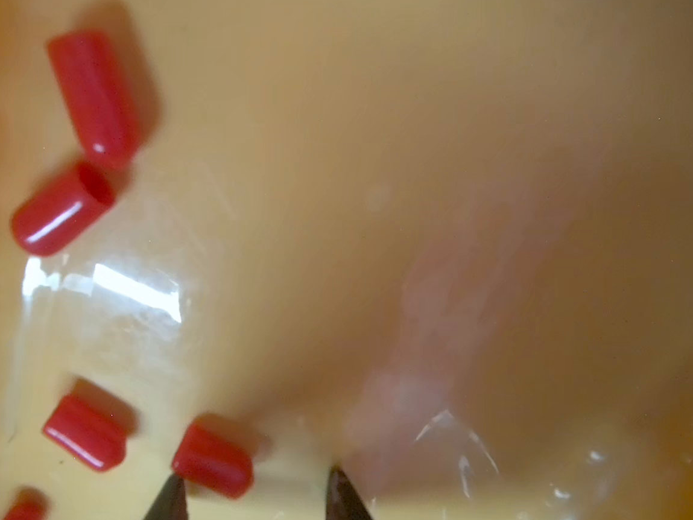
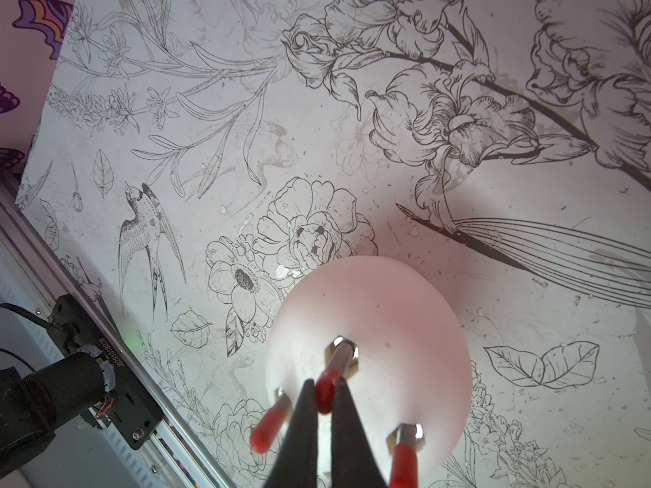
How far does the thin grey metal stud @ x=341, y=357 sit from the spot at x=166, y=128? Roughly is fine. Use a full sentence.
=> Taking depth into account, the spot at x=166, y=128 and the thin grey metal stud @ x=341, y=357 are 0.27 m apart.
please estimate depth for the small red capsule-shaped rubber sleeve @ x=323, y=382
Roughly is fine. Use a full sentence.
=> From where the picture was taken, the small red capsule-shaped rubber sleeve @ x=323, y=382 is about 0.10 m away.
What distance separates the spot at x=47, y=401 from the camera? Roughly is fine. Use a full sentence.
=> The range from the camera to the spot at x=47, y=401 is 0.28 m.
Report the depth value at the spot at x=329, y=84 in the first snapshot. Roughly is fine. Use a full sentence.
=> The distance between the lens and the spot at x=329, y=84 in the first snapshot is 0.07 m.
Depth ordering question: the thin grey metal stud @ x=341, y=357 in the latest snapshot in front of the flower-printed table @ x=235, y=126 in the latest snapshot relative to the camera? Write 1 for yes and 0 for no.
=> 1
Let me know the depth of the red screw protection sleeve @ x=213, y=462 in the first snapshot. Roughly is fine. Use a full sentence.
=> From where the picture was taken, the red screw protection sleeve @ x=213, y=462 in the first snapshot is about 0.09 m away.
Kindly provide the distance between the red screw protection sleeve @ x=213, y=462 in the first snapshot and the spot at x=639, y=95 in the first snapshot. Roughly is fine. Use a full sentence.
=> The segment joining the red screw protection sleeve @ x=213, y=462 in the first snapshot and the spot at x=639, y=95 in the first snapshot has a length of 0.10 m.
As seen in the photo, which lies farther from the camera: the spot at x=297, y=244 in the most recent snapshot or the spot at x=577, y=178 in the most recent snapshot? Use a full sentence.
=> Between the spot at x=297, y=244 in the most recent snapshot and the spot at x=577, y=178 in the most recent snapshot, the object deeper in the scene is the spot at x=297, y=244 in the most recent snapshot.
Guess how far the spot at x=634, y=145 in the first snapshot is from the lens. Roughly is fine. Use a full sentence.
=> The range from the camera to the spot at x=634, y=145 in the first snapshot is 0.08 m.
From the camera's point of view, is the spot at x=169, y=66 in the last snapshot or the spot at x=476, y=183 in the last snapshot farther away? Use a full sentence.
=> Looking at the spot at x=476, y=183 in the last snapshot and the spot at x=169, y=66 in the last snapshot, the one further back is the spot at x=169, y=66 in the last snapshot.
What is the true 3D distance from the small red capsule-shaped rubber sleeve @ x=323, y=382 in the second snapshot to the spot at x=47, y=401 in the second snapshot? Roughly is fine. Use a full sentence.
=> Going straight from the small red capsule-shaped rubber sleeve @ x=323, y=382 in the second snapshot to the spot at x=47, y=401 in the second snapshot covers 0.35 m.
